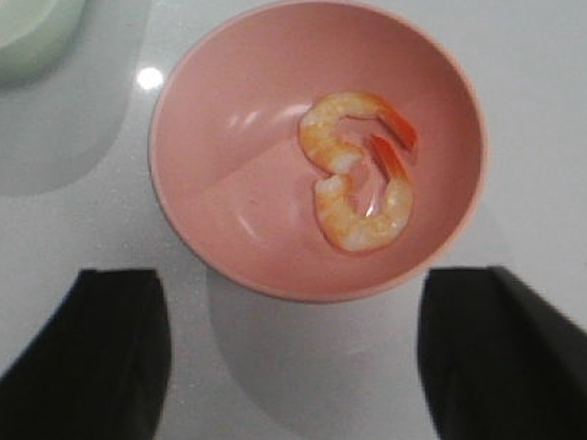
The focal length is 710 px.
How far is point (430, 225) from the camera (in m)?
0.291
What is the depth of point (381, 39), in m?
0.319
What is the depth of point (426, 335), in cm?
10.6
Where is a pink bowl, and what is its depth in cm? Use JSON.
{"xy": [234, 176], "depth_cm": 33.0}
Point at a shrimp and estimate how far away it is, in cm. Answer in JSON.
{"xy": [354, 232], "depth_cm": 31.2}
